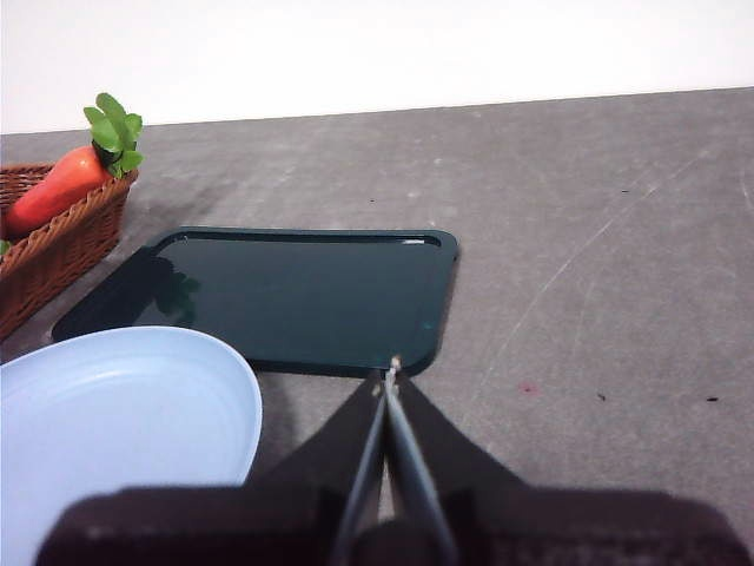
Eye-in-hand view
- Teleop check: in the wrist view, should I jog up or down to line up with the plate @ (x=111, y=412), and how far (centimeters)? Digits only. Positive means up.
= -10.9
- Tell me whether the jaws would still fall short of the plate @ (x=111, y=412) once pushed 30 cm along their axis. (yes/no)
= no
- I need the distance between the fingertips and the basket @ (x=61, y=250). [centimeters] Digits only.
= 37.1
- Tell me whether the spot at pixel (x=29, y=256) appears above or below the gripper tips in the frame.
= above
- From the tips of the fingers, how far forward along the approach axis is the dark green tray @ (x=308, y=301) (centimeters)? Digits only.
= 23.7
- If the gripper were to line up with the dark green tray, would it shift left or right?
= left
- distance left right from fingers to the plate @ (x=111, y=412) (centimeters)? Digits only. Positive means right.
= -15.9
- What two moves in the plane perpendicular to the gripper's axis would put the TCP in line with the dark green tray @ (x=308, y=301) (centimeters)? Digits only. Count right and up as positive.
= (-5.5, -7.5)
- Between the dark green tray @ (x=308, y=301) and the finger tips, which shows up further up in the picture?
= the dark green tray @ (x=308, y=301)
